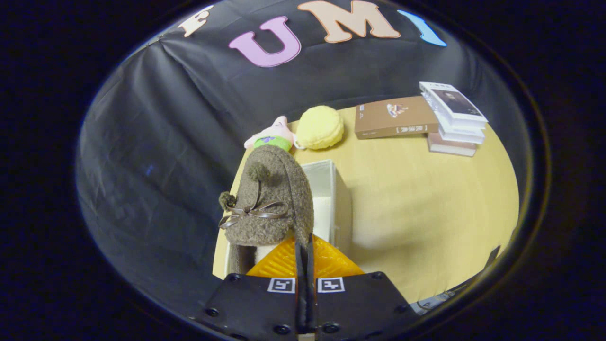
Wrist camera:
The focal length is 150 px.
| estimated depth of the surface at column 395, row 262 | 26.0 centimeters |
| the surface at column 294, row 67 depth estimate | 55.8 centimeters |
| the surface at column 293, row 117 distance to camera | 82.9 centimeters |
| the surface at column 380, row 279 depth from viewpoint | 6.0 centimeters |
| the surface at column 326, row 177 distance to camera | 31.3 centimeters |
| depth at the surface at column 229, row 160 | 88.6 centimeters |
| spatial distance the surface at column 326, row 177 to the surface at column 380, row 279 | 26.1 centimeters |
